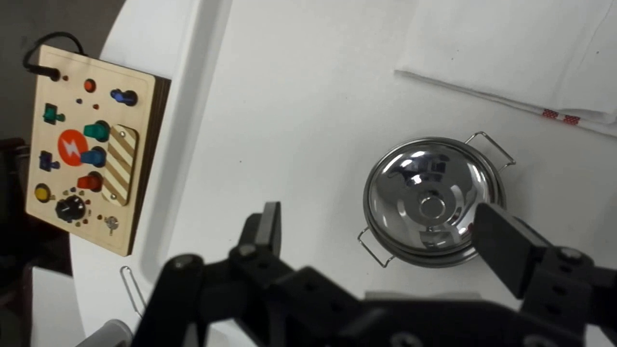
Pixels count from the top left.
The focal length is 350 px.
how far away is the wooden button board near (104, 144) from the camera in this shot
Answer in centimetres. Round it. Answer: Roughly 37cm from the viewpoint.
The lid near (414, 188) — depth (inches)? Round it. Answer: About 11in.
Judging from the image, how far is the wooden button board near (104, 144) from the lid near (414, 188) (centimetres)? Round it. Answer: I'd say 32cm.
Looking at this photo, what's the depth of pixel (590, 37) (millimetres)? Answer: About 239mm.
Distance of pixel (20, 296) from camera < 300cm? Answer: yes
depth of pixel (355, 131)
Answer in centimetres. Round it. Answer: It's 31cm away.
